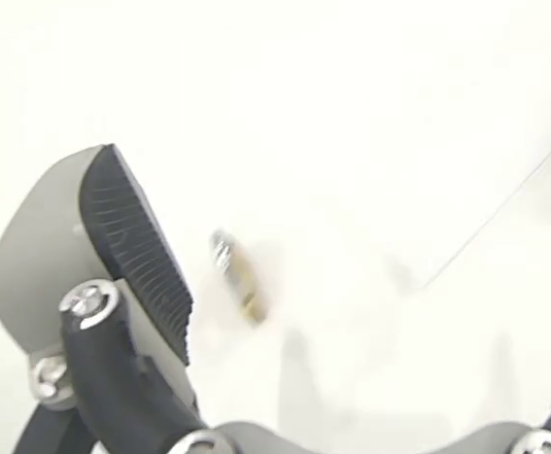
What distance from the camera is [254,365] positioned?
0.905ft

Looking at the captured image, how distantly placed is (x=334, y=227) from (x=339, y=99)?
9.9 centimetres

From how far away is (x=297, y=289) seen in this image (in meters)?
0.286

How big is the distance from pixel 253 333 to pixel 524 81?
26.4 centimetres

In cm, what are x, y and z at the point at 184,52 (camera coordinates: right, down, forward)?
(-7.0, -13.3, 36.3)

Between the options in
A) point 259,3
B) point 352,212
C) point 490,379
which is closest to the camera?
point 490,379

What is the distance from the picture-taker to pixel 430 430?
0.251 meters

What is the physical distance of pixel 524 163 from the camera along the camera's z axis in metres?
0.293

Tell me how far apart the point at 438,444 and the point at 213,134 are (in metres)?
0.237

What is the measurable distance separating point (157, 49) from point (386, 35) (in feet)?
0.582

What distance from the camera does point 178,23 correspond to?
37.6 cm

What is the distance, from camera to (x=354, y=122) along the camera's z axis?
0.322 m

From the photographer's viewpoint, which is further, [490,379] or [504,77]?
[504,77]

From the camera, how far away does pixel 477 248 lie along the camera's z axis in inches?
10.98

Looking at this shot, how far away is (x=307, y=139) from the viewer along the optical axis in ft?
1.055

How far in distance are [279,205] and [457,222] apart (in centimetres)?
11.5

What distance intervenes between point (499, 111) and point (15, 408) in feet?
1.138

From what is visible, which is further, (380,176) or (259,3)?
(259,3)

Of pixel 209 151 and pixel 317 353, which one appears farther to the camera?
pixel 209 151

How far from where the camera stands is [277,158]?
1.047 ft

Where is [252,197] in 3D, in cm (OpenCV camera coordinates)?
(-1.5, -1.9, 31.2)

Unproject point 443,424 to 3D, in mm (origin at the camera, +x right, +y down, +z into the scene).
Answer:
(90, 107, 251)

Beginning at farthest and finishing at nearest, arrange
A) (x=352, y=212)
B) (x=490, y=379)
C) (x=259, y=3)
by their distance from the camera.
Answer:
(x=259, y=3), (x=352, y=212), (x=490, y=379)
